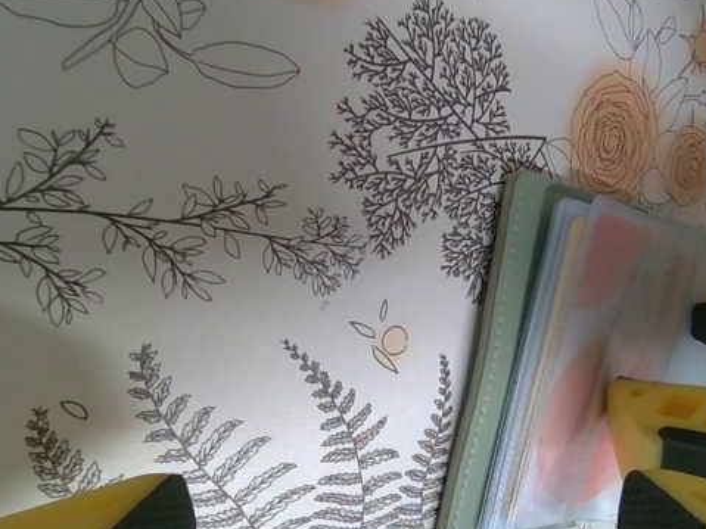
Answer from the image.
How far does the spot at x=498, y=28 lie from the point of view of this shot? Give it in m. About 0.139 metres
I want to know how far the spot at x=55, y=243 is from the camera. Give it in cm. About 10.0 centimetres
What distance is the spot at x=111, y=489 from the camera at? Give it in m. About 0.085 metres
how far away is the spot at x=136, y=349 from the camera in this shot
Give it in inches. About 4.3 inches
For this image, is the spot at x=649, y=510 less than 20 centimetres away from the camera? Yes
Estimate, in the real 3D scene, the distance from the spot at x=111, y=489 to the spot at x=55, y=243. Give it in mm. About 42 millimetres
